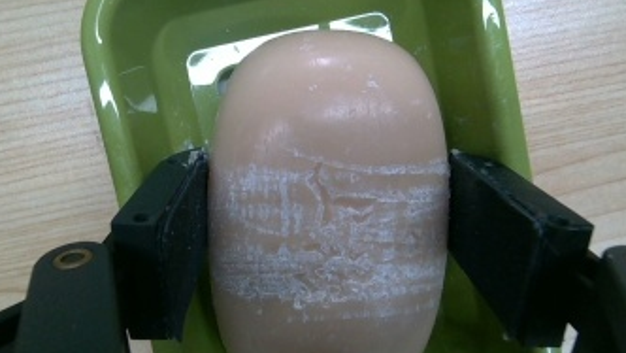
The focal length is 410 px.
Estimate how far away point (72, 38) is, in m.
0.12
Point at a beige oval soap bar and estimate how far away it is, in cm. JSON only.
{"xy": [329, 161], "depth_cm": 7.5}
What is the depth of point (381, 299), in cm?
7.9
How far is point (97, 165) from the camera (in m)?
0.13
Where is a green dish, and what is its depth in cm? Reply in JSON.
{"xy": [185, 4], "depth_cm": 10.9}
